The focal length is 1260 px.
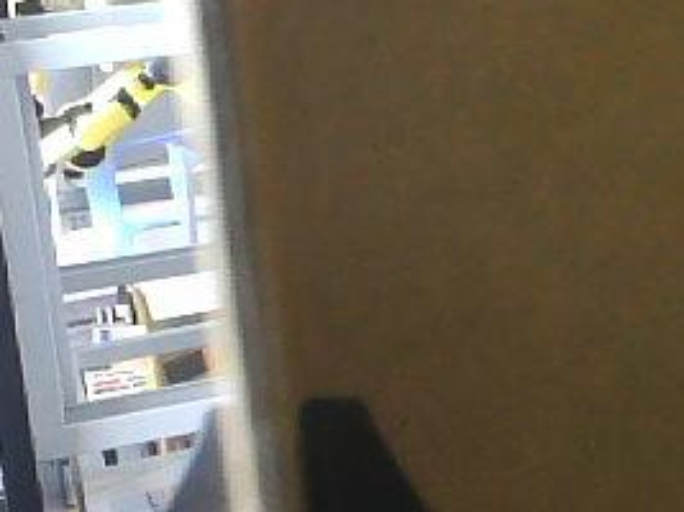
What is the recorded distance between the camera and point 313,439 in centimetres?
10.8

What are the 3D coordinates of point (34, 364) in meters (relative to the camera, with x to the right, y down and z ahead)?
(-0.435, 0.154, 1.789)

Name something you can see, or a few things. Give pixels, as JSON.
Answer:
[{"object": "board", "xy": [621, 124]}]

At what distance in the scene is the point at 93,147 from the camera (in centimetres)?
350.1

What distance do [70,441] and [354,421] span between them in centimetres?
179.9

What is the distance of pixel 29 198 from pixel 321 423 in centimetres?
171.5

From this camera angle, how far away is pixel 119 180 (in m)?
3.650

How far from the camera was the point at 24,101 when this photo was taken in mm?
1768

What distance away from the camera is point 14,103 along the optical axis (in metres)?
1.738

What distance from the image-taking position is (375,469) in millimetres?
102

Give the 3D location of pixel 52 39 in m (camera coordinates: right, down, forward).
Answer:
(-0.427, -0.319, 1.832)

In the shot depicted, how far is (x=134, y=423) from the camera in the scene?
6.378 ft

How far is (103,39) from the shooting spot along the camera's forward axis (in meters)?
1.891
